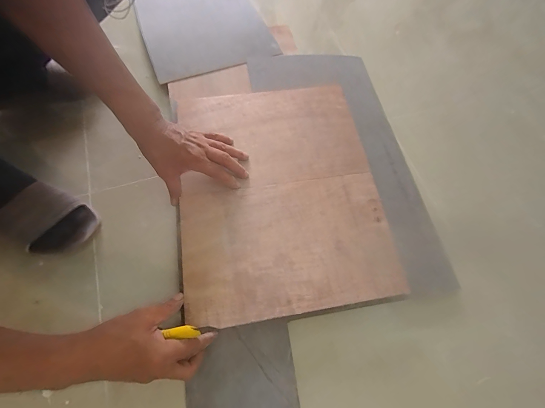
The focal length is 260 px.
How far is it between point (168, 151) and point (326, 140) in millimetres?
276

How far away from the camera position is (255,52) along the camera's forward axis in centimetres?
57.9

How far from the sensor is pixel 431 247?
1.395ft

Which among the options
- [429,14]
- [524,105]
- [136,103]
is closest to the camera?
[136,103]

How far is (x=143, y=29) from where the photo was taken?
59.6cm

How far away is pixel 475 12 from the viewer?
28.76 inches

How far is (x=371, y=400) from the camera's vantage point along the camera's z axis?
46.2cm

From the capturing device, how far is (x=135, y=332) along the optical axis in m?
0.298

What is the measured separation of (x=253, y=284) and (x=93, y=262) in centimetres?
26.3

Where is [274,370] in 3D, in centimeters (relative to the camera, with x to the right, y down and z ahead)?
(0.3, 23.3, 35.9)

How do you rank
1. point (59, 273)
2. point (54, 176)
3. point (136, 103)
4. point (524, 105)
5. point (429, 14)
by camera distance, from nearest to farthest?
point (136, 103) < point (59, 273) < point (54, 176) < point (524, 105) < point (429, 14)

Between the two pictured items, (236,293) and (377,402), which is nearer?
(236,293)

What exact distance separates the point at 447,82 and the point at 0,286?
928 mm

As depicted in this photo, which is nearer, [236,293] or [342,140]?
[236,293]

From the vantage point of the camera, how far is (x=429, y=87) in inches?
23.36

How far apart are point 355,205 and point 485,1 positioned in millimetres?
802

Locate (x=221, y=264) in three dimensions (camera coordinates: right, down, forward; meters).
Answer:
(-0.077, 0.091, 0.387)

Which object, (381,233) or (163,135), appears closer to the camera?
(163,135)

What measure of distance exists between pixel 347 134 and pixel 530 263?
1.412 feet

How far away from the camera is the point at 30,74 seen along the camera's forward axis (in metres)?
0.476

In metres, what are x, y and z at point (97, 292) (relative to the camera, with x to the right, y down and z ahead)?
(-0.271, 0.137, 0.397)

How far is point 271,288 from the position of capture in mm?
379

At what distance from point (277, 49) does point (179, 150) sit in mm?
373
